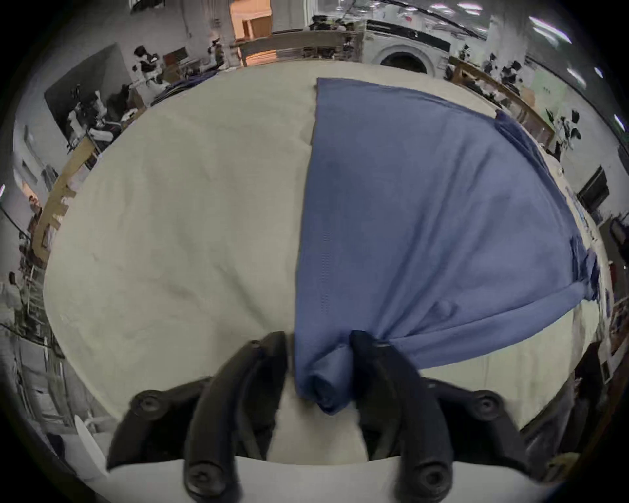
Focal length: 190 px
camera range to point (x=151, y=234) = 14.1 centimeters.
